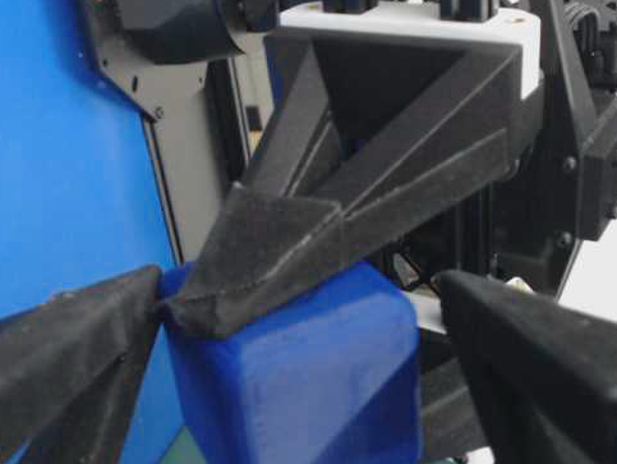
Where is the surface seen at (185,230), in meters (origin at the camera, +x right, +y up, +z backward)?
(-0.104, 0.001, -0.705)

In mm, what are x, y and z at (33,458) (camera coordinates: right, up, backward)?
(-31, -25, -93)

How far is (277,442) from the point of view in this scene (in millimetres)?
141

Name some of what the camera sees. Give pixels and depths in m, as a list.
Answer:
- block (304,403): 0.142 m

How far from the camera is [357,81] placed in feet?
0.614

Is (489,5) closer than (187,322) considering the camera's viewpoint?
No

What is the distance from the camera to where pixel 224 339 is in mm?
140

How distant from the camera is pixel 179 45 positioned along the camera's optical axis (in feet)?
1.931

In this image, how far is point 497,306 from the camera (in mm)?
126

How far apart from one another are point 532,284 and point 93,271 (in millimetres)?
405

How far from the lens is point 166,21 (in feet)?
1.872

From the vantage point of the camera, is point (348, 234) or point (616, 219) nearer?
point (348, 234)

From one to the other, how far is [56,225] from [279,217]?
41.8 cm

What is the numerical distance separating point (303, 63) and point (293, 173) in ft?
0.110

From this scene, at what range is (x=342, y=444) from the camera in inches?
5.86

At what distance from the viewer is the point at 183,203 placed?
2.288 ft

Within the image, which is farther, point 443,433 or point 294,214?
point 443,433
